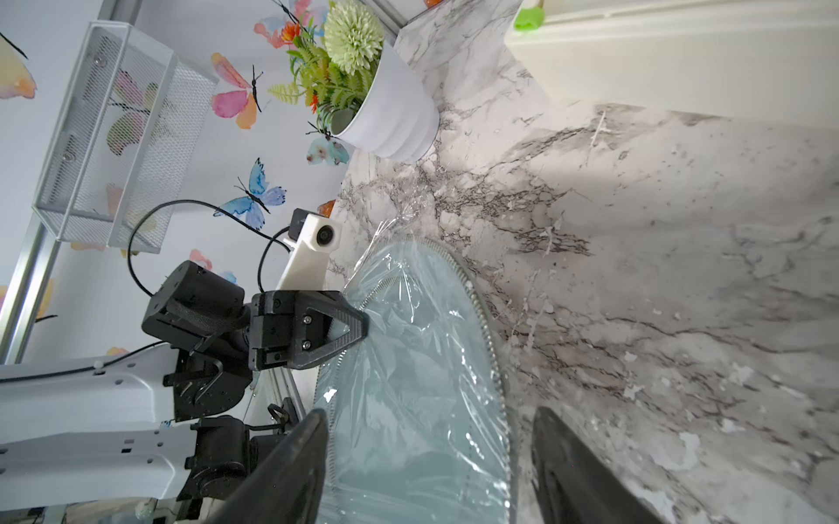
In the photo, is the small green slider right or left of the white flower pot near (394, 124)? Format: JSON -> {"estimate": "right"}
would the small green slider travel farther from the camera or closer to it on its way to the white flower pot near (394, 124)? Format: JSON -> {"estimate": "farther"}
